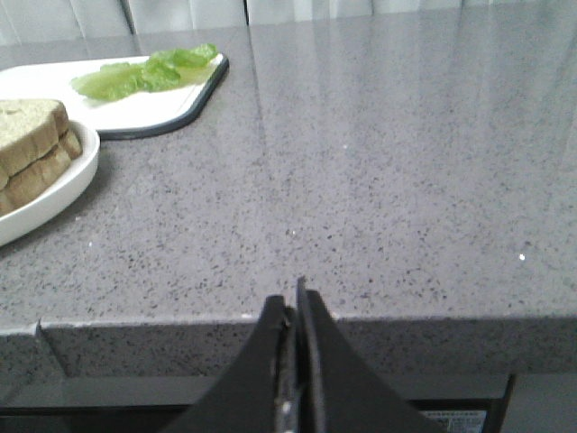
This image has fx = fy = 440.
To grasp the plate at (29, 216), the jaws have to slide left.
The estimated depth of the bread at (39, 146) from the camera is 295 millimeters.
Along where the gripper points, the separation between its tips and the plate at (29, 216) is 131 millimeters.
To center on the bread at (39, 146), the arm must translate left.
